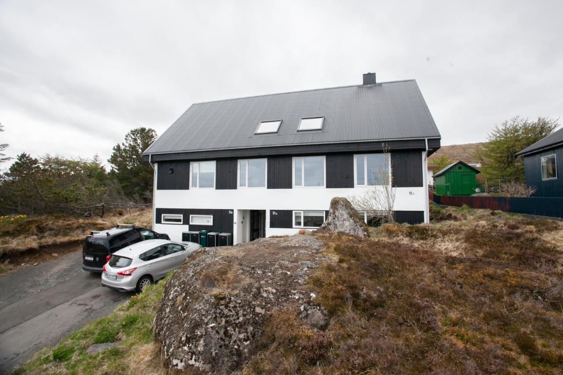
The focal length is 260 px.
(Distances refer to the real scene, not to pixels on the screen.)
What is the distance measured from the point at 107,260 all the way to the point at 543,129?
109ft

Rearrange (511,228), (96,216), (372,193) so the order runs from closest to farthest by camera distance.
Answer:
(511,228) < (372,193) < (96,216)

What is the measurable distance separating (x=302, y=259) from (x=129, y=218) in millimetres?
18619

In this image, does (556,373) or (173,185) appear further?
(173,185)

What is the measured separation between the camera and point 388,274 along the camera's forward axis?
13.7 feet

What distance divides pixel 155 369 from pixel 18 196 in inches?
800

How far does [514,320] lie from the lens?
2941mm

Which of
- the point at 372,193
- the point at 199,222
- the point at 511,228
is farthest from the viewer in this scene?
the point at 199,222

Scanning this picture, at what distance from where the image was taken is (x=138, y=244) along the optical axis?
9062 millimetres

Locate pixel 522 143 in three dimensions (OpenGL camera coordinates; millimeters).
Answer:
(21832, 3941, -23078)

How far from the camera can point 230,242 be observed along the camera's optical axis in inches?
513

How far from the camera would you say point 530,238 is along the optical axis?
247 inches

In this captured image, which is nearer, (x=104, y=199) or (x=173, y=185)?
(x=173, y=185)

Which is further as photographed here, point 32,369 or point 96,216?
point 96,216

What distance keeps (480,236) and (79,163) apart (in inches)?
1630

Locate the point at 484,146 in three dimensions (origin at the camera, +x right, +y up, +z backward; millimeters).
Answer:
(20304, 4127, -25453)

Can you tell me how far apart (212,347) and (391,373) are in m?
1.97

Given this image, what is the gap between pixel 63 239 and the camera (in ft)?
46.5

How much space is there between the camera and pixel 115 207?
21828mm

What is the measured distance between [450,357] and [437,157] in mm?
58064

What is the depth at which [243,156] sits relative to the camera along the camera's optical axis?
514 inches

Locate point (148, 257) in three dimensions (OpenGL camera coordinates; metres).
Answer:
(-4.46, -2.36, -8.55)

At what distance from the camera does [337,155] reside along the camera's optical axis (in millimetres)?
11852
